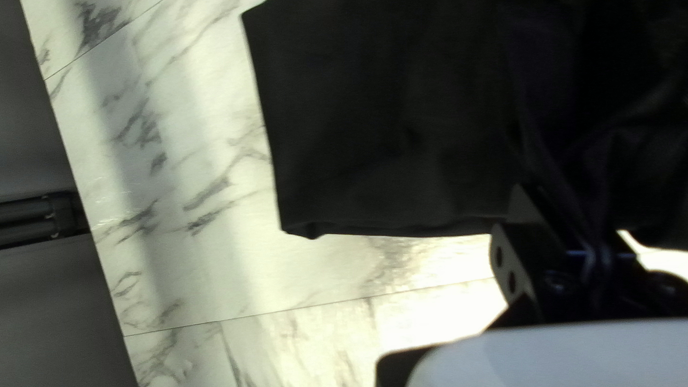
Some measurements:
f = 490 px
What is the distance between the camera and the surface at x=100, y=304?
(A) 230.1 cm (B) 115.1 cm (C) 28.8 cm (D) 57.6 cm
D
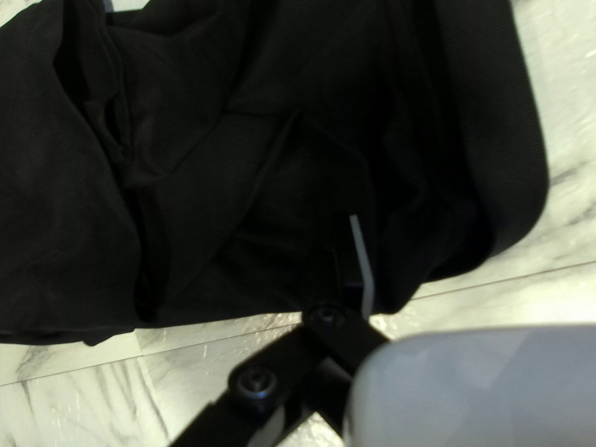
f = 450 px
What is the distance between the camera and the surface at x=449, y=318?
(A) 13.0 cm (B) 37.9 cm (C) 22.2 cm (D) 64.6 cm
C
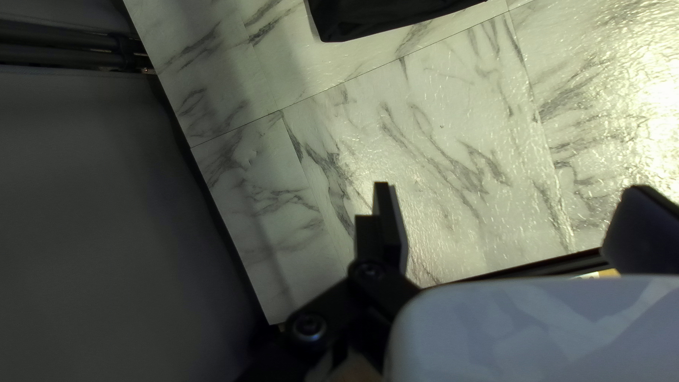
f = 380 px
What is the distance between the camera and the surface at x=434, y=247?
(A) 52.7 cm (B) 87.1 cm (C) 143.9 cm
A
